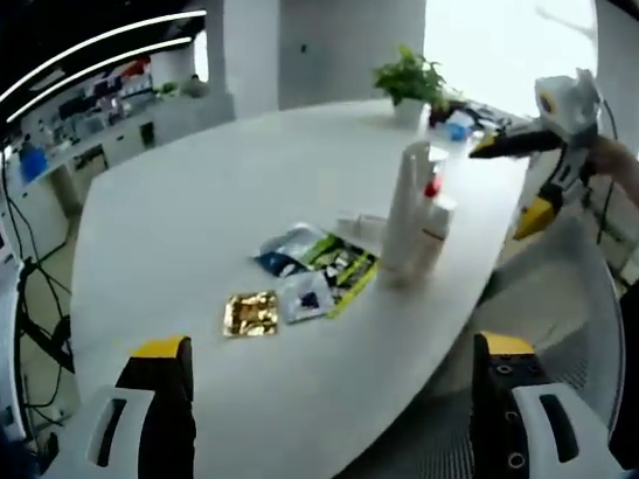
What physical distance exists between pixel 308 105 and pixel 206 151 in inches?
106.26

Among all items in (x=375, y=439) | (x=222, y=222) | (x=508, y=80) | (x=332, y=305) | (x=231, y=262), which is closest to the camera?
(x=375, y=439)

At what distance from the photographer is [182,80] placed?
149.81 inches

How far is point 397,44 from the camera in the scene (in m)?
1.86

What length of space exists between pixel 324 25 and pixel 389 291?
3191mm

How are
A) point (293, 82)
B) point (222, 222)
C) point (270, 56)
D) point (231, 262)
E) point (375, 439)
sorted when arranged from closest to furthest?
point (375, 439) < point (231, 262) < point (222, 222) < point (270, 56) < point (293, 82)

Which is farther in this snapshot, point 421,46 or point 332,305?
point 421,46

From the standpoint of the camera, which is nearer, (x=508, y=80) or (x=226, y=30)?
(x=508, y=80)

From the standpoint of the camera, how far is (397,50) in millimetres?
1902

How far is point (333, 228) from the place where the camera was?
40.4 centimetres

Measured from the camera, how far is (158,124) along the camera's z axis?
936mm

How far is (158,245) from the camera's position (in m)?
0.37

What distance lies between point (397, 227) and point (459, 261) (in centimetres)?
17.0

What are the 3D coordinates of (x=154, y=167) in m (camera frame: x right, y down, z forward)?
(-0.540, -0.230, 0.655)

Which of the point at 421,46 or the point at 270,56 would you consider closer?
the point at 421,46

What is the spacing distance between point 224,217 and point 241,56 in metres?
2.56

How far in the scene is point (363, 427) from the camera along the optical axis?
0.18 metres

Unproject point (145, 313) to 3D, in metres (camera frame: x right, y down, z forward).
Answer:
(-0.237, 0.102, 0.266)

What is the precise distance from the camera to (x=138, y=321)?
0.25 m

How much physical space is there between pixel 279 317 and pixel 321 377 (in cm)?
8.8

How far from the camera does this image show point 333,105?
1.29m

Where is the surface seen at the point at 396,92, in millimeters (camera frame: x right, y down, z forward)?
(336, -640, 911)

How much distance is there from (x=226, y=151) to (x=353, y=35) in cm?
248.8
